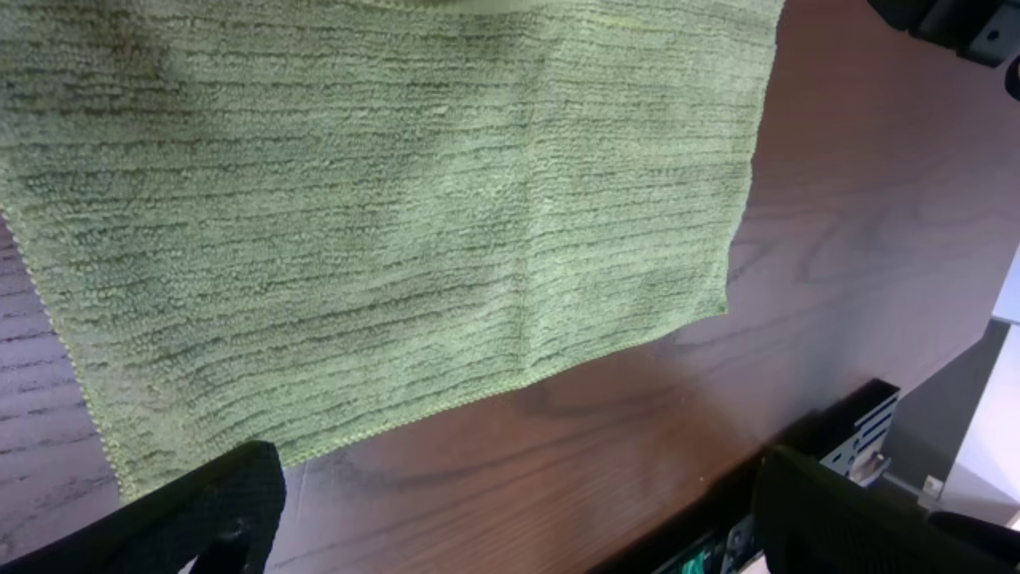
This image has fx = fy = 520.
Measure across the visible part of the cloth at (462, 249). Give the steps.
Actual size ≈ 30.4 cm
Opposite edges: (21, 249), (727, 249)
Apparent size = 727 − 21 = 706 px
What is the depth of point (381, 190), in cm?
17.7
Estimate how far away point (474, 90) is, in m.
0.18
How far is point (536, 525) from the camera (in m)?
0.29
